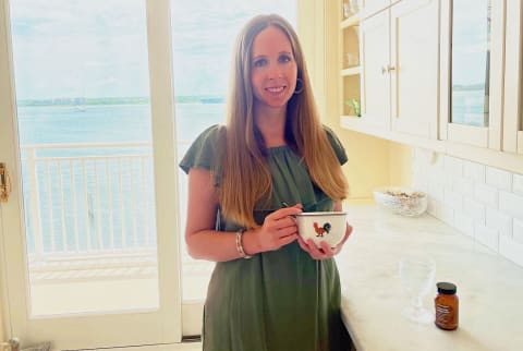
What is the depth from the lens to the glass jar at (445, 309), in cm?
116.0
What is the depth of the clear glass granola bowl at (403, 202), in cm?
231.4
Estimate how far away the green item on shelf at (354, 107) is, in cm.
261.5
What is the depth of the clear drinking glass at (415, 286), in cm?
125.5
